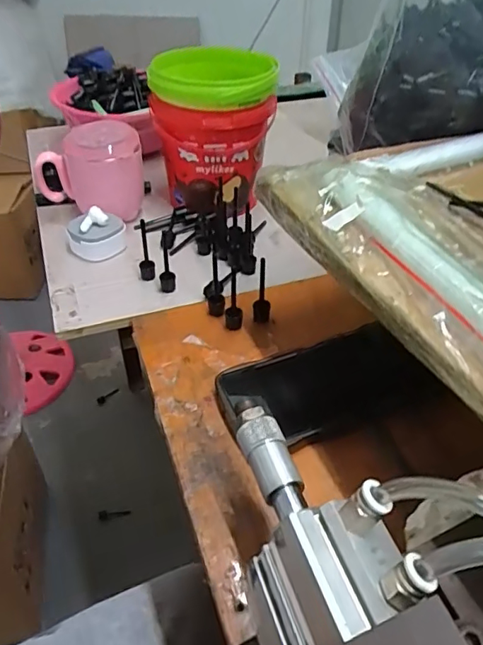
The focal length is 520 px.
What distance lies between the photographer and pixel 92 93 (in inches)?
27.20

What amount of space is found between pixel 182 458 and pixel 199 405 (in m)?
0.05

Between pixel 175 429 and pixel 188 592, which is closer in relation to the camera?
pixel 175 429

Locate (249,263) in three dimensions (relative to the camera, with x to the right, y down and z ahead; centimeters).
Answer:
(0.9, -5.9, 51.2)

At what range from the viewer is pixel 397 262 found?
280 mm

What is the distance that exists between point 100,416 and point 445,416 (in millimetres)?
1042

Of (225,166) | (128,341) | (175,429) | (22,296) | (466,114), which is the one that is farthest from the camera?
(22,296)

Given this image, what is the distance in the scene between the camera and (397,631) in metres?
0.18

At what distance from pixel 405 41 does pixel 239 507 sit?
385mm

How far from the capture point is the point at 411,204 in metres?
0.32

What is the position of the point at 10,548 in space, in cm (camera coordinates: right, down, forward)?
(-36.4, 35.5, 83.0)

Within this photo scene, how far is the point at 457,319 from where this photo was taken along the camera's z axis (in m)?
0.24

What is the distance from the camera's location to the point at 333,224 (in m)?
0.32

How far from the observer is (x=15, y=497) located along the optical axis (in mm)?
875

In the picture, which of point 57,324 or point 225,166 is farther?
point 225,166

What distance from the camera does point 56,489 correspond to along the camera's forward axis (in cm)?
113.7

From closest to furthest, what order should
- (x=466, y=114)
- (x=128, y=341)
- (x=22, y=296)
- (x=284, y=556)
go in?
(x=284, y=556) → (x=466, y=114) → (x=128, y=341) → (x=22, y=296)

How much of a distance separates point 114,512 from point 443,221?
97.8 centimetres

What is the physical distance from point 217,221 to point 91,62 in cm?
44.0

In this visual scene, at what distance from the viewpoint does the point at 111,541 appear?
104.2cm

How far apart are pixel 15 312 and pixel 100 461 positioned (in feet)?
2.25

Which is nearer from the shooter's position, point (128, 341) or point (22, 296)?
point (128, 341)

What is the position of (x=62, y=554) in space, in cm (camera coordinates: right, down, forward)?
(-34.8, 45.1, 102.5)
